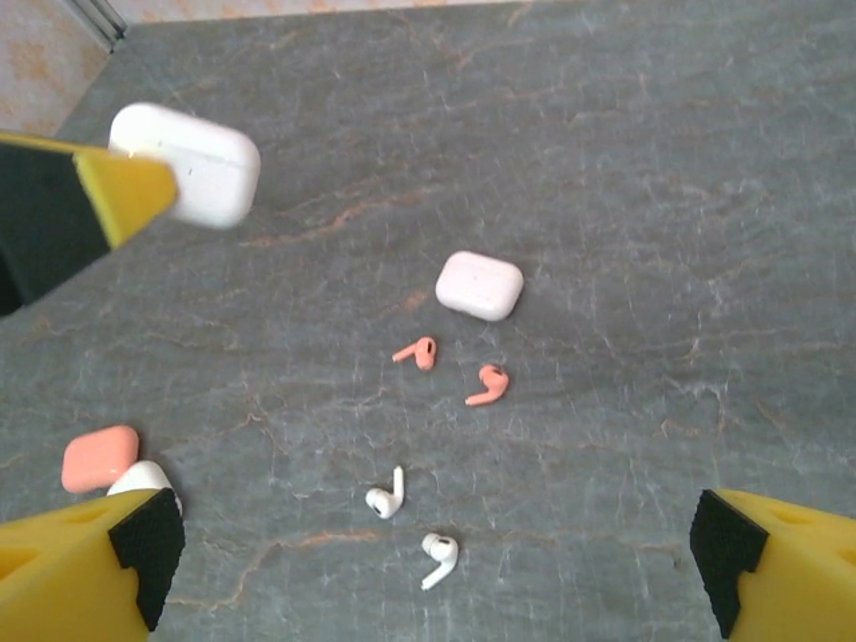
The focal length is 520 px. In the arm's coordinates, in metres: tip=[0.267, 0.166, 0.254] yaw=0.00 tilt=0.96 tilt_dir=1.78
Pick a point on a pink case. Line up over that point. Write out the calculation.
Pink case: at (100, 458)
Going straight down, the gripper lands at: (552, 563)
Error right in the picture: about -0.325 m
Error up in the picture: about 0.074 m
Picture right, in the arm's axes = (cos(yaw), sin(yaw)) = (cos(0.00), sin(0.00)) = (1.000, 0.000)
Picture up, in the arm's axes = (-sin(yaw), cos(yaw)) = (0.000, 1.000)
Move = error right * picture right + error up * picture up = -0.325 * (1.000, 0.000) + 0.074 * (0.000, 1.000) = (-0.325, 0.074) m
Target = tip + move = (0.267, 0.166) + (-0.325, 0.074) = (-0.058, 0.240) m
Length of the move = sqrt((-0.325)^2 + 0.074^2) = 0.333 m
Lined up before moving (within 0.02 m)? 0.333 >= 0.02, so no
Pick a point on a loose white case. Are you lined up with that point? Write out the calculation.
Loose white case: at (480, 285)
Going straight down, the gripper lands at: (552, 563)
Error right in the picture: about -0.029 m
Error up in the picture: about 0.176 m
Picture right, in the arm's axes = (cos(yaw), sin(yaw)) = (cos(0.00), sin(0.00)) = (1.000, 0.000)
Picture up, in the arm's axes = (-sin(yaw), cos(yaw)) = (0.000, 1.000)
Move = error right * picture right + error up * picture up = -0.029 * (1.000, 0.000) + 0.176 * (0.000, 1.000) = (-0.029, 0.176) m
Target = tip + move = (0.267, 0.166) + (-0.029, 0.176) = (0.238, 0.342) m
Length of the move = sqrt((-0.029)^2 + 0.176^2) = 0.178 m
Lined up (within 0.02 m)? 0.178 >= 0.02, so no
